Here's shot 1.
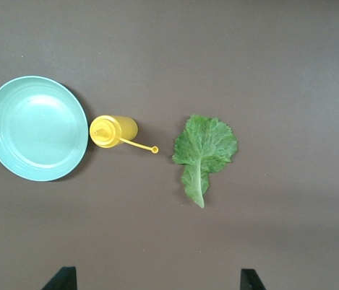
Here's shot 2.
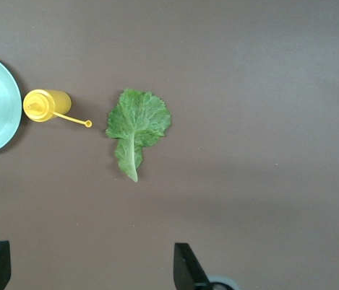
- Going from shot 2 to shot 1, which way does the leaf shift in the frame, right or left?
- right
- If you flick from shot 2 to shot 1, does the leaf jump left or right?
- right
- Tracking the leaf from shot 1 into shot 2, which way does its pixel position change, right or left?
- left
